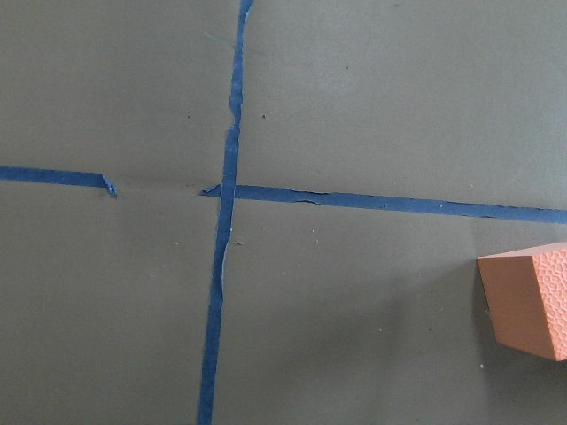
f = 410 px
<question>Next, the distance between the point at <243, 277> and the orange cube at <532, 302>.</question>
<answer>0.179 metres</answer>
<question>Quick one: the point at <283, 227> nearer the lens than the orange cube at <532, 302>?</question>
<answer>No</answer>
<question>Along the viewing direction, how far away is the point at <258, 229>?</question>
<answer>0.290 metres</answer>
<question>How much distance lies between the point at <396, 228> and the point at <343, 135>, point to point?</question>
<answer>0.078 metres</answer>
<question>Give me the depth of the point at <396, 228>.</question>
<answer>0.293 metres</answer>
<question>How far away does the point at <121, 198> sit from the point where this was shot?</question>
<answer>0.289 metres</answer>
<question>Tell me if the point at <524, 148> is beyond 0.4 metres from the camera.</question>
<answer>No</answer>
